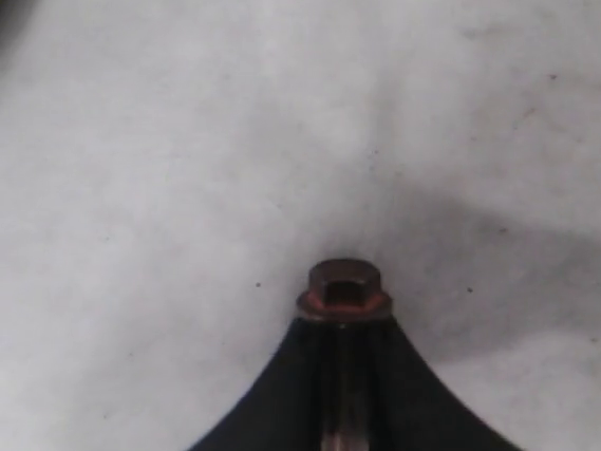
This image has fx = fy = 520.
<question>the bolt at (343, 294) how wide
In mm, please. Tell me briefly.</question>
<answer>Just about 17 millimeters.</answer>
